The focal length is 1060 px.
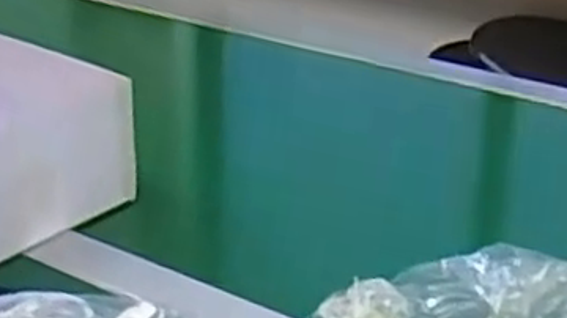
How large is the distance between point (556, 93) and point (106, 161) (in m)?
0.472

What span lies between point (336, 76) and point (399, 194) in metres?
0.155

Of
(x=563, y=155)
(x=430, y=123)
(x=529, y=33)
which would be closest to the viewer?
(x=563, y=155)

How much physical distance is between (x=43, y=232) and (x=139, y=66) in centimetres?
152.9

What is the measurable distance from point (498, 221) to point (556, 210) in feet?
0.272

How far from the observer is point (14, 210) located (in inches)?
26.69

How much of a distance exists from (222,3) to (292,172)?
1283mm

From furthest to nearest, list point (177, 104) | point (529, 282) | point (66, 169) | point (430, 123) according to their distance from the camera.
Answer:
1. point (177, 104)
2. point (430, 123)
3. point (66, 169)
4. point (529, 282)

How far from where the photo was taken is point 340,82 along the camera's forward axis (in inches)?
47.94

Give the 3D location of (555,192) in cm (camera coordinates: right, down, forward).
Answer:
(26.0, 3.2, 103.3)

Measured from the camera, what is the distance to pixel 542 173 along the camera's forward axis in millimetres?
1044

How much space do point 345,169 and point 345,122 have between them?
62 mm

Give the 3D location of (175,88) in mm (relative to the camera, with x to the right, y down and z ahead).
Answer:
(-241, -156, 2345)

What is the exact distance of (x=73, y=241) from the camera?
71.9cm

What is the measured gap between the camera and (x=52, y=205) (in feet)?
2.309

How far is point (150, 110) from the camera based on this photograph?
228.1cm

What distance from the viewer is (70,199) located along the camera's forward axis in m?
0.714

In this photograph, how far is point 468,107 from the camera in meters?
1.117

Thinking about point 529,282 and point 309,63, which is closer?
point 529,282

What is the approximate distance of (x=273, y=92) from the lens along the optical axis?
127.1 centimetres

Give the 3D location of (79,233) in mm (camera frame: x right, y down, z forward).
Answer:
(-141, 52, 724)

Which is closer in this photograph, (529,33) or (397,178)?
(397,178)

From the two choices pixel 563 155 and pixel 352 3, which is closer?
pixel 563 155
